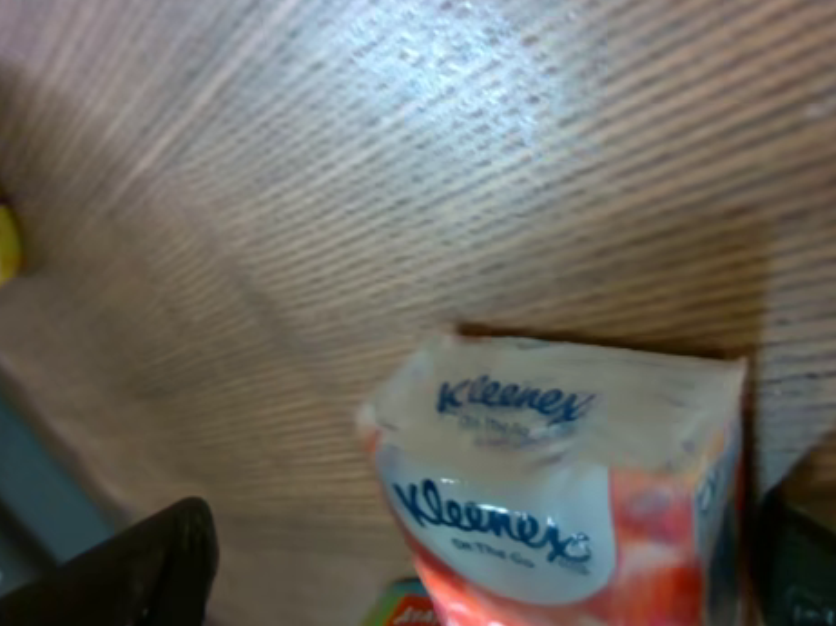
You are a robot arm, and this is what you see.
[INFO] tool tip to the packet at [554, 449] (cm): 2.7
